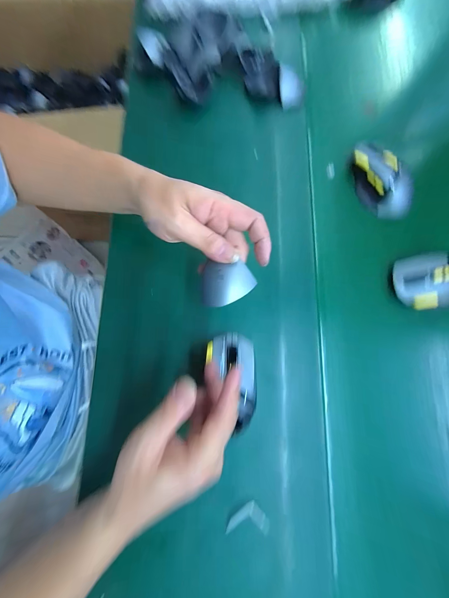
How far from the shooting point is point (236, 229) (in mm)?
238

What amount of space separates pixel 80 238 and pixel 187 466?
44.18 inches

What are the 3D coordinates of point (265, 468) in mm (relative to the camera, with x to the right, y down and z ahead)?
(51, 211, 302)

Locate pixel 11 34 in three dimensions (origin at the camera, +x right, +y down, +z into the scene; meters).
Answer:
(-0.567, -0.703, 0.646)

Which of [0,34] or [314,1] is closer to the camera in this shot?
[314,1]

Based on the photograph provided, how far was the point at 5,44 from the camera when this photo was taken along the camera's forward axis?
66.4 centimetres

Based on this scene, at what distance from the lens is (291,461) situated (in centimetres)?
30.8

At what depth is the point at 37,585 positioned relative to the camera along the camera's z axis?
216mm

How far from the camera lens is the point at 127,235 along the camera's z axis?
0.36 meters

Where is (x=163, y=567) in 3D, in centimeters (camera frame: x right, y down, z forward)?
(-7.1, 31.1, 28.2)

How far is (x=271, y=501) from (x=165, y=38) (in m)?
0.70

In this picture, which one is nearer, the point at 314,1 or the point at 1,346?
the point at 1,346

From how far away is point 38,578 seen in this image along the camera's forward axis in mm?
219

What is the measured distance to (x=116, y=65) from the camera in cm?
71.4

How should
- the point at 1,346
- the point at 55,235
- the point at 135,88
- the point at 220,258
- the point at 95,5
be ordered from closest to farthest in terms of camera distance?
the point at 220,258 → the point at 1,346 → the point at 135,88 → the point at 95,5 → the point at 55,235

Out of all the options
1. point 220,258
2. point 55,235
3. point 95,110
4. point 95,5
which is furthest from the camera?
point 55,235

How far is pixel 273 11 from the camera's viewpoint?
438 mm

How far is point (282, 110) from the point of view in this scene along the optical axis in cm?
39.8

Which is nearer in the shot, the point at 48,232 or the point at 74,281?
the point at 74,281

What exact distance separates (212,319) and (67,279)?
271 millimetres

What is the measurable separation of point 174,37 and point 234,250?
17.37 inches

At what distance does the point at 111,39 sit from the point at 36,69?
25.8 cm

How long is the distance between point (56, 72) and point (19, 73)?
111 mm
